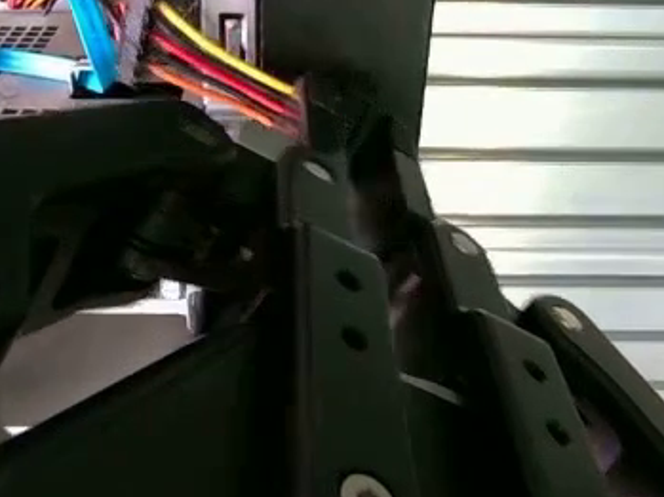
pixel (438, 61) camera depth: 34cm.
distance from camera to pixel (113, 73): 22cm.
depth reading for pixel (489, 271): 13cm.
